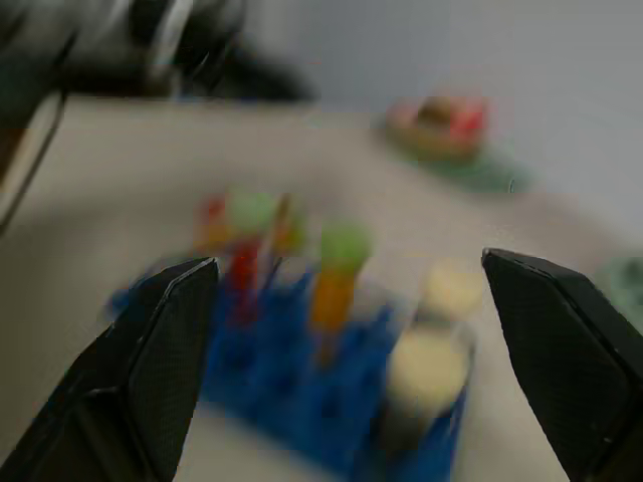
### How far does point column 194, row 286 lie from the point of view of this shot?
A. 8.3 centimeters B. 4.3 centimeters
A.

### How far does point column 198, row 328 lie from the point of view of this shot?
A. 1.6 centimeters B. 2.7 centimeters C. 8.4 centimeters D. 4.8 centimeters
C.

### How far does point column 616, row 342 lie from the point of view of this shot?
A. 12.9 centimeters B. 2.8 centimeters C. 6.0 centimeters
C.

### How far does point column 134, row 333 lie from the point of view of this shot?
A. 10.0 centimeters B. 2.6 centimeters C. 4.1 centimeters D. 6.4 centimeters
D.

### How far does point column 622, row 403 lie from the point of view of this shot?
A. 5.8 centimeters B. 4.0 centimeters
A.

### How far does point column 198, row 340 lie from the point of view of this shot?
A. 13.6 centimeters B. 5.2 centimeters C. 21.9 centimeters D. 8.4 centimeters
D.

